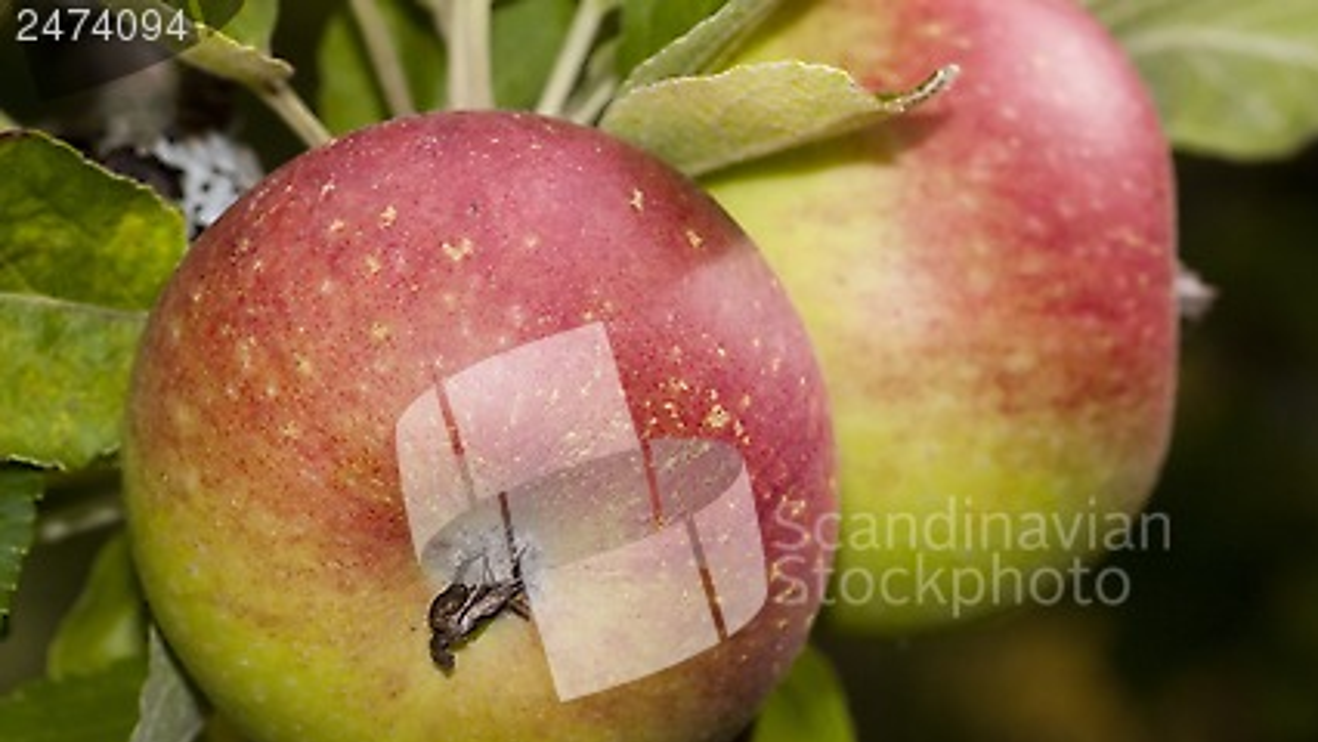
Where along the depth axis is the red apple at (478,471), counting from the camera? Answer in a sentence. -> It's roughly 346 mm from the lens.
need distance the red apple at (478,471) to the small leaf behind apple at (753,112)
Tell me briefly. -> Around 53 mm.
